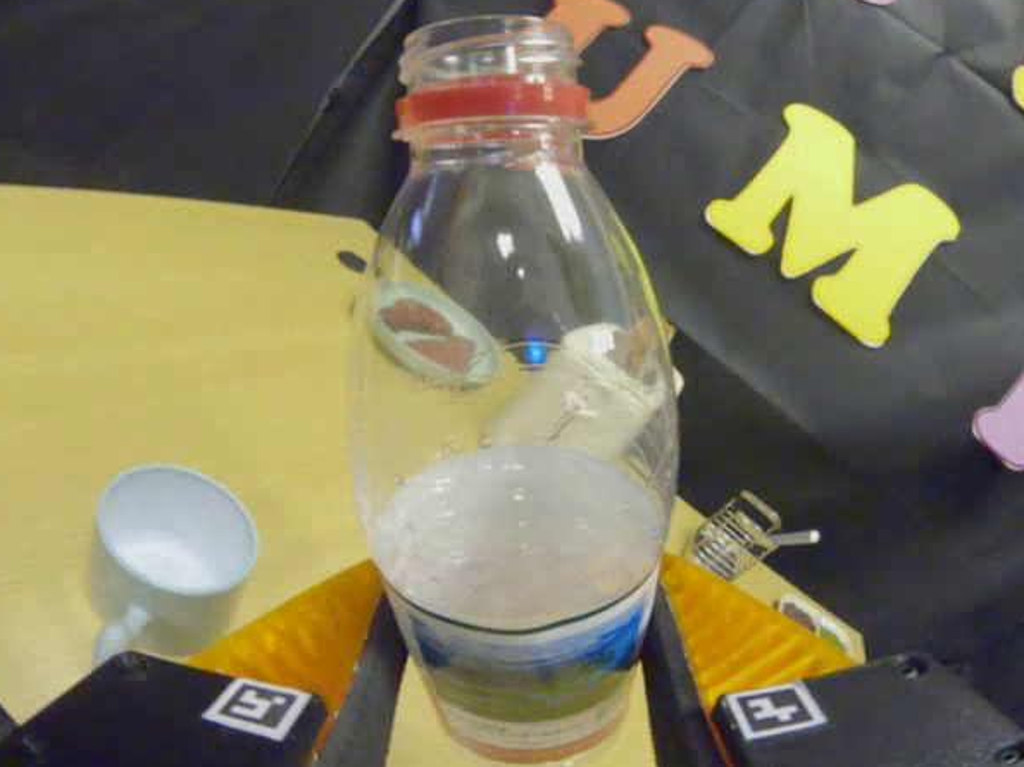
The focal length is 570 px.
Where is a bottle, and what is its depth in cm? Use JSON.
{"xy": [516, 440], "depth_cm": 8.3}
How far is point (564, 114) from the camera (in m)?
0.084
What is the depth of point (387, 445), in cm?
8.8
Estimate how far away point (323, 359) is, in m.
0.588
